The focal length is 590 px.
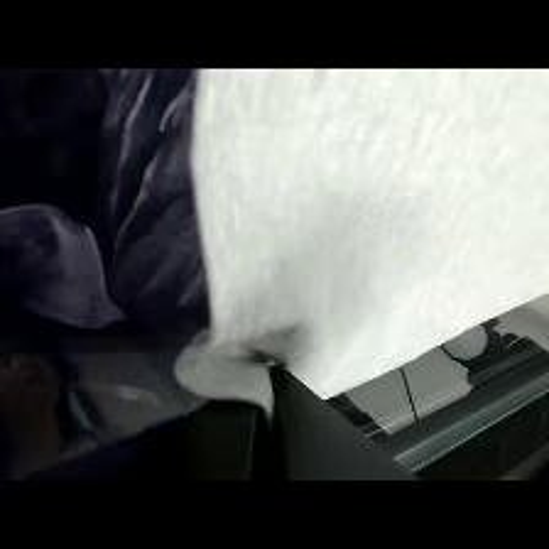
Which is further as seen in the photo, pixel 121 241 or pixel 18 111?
pixel 121 241

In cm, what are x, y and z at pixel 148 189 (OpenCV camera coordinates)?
(-2.6, -2.3, 14.1)

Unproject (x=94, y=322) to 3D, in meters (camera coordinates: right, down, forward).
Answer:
(-0.043, 0.010, 0.156)

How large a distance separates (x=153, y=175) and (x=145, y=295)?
0.121ft

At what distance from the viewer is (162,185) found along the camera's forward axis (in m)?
0.14

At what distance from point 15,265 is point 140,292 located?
0.04 metres

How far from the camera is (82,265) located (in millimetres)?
143

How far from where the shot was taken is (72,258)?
140 mm

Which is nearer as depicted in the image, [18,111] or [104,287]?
[18,111]

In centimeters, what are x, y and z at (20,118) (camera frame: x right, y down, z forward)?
(-4.5, -3.2, 11.2)

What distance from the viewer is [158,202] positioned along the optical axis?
0.14 meters

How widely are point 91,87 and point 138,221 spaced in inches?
1.48

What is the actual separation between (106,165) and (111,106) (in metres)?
0.01

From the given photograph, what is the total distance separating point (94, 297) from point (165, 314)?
0.03m

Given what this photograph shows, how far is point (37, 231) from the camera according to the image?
13.0 cm

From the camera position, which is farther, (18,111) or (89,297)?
(89,297)

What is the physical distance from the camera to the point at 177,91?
129 millimetres

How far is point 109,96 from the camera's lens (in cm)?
12.0

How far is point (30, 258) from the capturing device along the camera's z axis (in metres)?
0.13

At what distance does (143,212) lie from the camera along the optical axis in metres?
0.14
